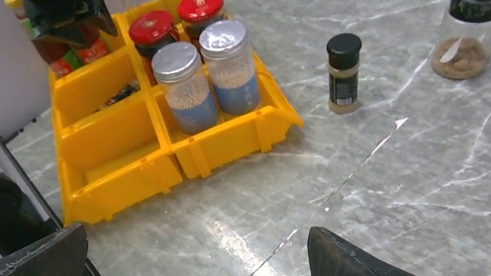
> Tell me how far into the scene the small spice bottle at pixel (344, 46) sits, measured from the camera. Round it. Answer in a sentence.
The small spice bottle at pixel (344, 46) has a depth from the camera of 46 cm.
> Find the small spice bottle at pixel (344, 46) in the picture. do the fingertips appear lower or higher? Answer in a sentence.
The fingertips are lower in the picture.
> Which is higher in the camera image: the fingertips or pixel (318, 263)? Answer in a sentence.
In the camera image, the fingertips appear higher than pixel (318, 263).
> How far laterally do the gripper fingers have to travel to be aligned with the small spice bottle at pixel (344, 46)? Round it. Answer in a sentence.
In the left-right direction, the small spice bottle at pixel (344, 46) is displaced from the claw by 17 cm right.
